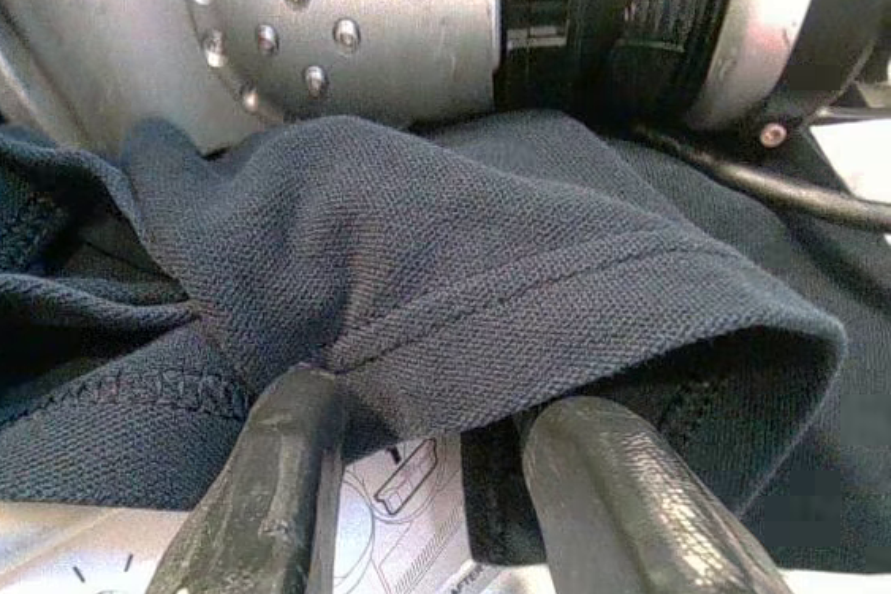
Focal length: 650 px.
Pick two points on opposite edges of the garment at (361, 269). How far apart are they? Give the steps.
Physical span ≈ 5.5 cm
Edge pixels: (360, 453), (363, 122)
Span in the image = √((363 − 360)² + (453 − 122)²) = 331 px
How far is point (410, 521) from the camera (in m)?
0.162
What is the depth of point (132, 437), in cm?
9.6
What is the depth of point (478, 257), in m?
0.096
